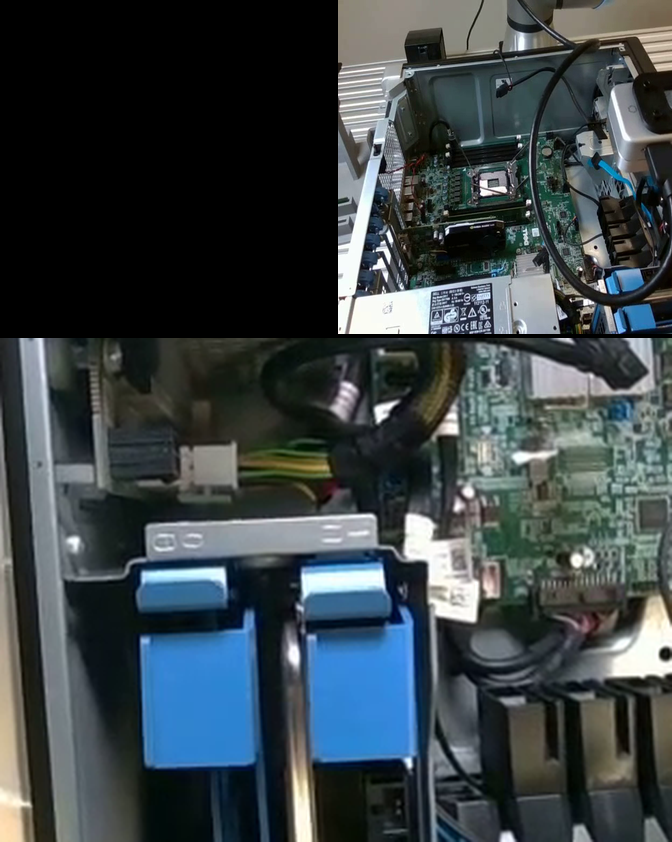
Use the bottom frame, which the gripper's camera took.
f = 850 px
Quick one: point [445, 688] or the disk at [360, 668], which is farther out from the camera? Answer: Point [445, 688].
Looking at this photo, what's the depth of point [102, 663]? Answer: 169 mm.
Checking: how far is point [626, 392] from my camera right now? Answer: 297 mm.
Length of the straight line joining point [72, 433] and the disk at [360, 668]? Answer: 69 mm.
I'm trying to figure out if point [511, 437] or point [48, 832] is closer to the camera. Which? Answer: Point [48, 832].
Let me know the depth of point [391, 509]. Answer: 261 mm.
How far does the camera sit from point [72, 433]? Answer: 157 mm.
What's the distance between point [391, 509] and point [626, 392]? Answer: 104 mm.
